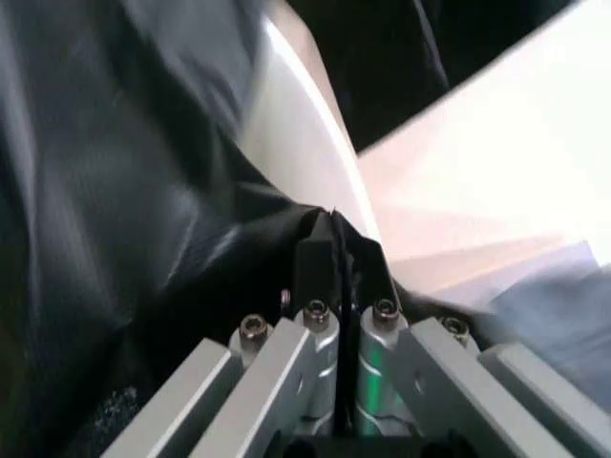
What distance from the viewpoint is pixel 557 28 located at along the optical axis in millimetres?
264

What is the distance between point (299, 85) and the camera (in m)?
0.220

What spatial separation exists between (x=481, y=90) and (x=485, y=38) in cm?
3.6

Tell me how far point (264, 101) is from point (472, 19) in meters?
0.208

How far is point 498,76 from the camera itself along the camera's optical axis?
0.297 m

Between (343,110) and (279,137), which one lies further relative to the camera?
(343,110)

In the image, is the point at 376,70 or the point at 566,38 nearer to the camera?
the point at 566,38

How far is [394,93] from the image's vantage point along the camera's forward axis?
1.131ft

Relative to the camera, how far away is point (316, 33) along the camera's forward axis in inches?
14.30

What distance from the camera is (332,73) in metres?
0.372

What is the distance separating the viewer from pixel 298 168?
25.3 centimetres

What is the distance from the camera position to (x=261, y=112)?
234mm

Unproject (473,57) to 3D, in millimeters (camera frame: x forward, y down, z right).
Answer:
(299, -126, 162)

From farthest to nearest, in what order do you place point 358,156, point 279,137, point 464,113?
point 358,156 → point 464,113 → point 279,137

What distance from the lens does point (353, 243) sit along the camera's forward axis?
0.119 meters

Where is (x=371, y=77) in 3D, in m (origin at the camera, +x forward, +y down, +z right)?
(0.350, -0.130, 0.075)

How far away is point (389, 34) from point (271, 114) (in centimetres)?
17.0

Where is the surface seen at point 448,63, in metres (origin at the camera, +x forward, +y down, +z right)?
(0.310, -0.126, 0.143)

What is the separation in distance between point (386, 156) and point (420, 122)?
49 mm

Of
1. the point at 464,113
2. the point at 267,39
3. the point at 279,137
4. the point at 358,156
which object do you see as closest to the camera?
the point at 267,39

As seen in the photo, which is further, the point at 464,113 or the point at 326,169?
the point at 464,113

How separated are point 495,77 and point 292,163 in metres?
0.211

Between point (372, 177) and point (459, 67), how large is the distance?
130 millimetres
